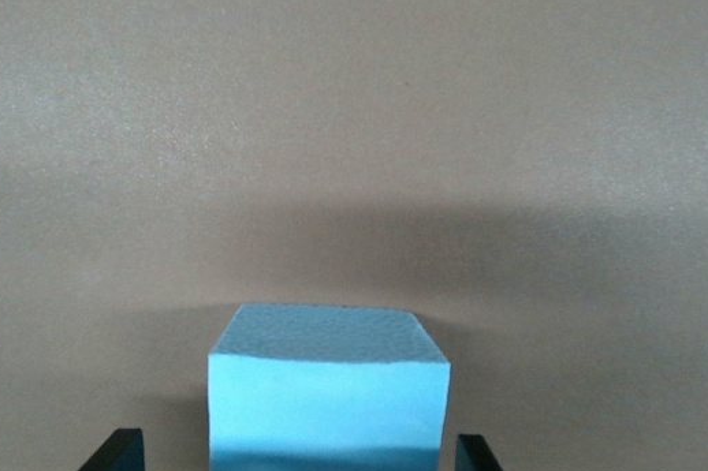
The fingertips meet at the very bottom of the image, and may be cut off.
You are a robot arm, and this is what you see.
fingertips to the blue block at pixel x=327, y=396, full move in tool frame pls 0.009 m right, then 0.035 m up, then 0.038 m back.
